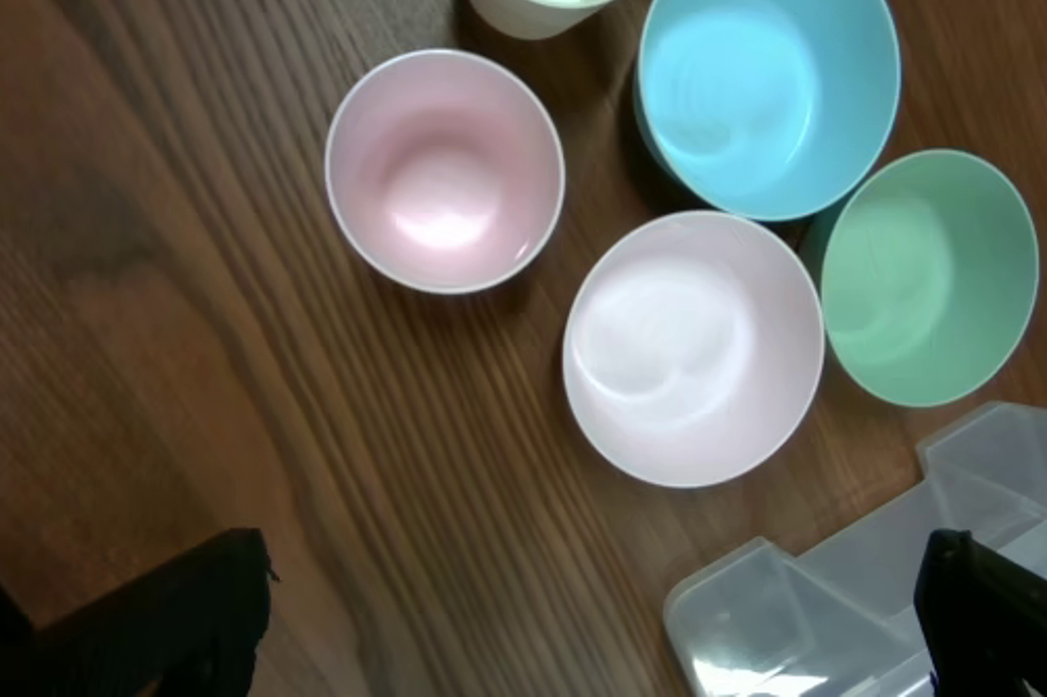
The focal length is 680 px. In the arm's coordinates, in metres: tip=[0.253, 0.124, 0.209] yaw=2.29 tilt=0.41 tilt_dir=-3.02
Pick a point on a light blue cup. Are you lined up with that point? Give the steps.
Light blue cup: at (770, 69)
Where the gripper would land: (479, 338)
Error right in the image: about 0.140 m
Error up in the image: about 0.128 m
Image right, in the arm's axes = (cos(yaw), sin(yaw)) = (cos(2.29), sin(2.29)) = (-0.659, 0.752)
Image up, in the arm's axes = (-sin(yaw), cos(yaw)) = (-0.752, -0.659)
Move = error right * image right + error up * image up = 0.140 * (-0.659, 0.752) + 0.128 * (-0.752, -0.659) = (-0.189, 0.021) m
Target = tip + move = (0.253, 0.124) + (-0.189, 0.021) = (0.064, 0.145) m
Length of the move = sqrt((-0.189)^2 + 0.021^2) = 0.190 m
Lined up (within 0.02 m)? 0.190 >= 0.02, so no
